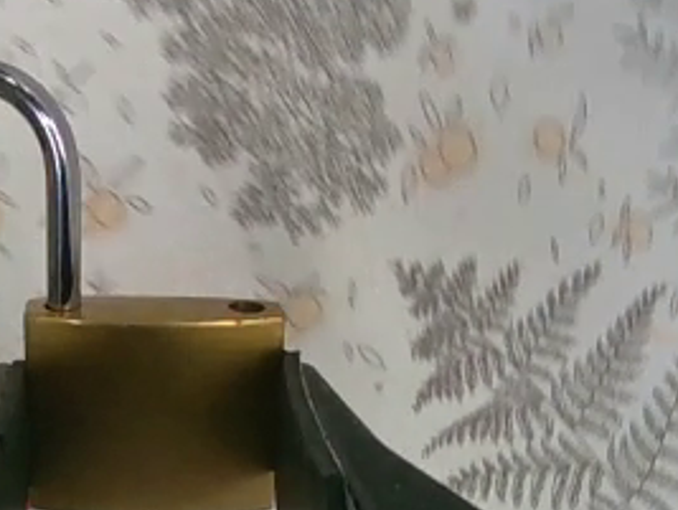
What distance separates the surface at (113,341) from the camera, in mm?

~135mm

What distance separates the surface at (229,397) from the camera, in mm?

~141mm

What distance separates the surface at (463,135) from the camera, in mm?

~275mm

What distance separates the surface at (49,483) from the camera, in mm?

~139mm

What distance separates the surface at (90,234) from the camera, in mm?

~270mm

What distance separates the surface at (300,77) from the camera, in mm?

~271mm

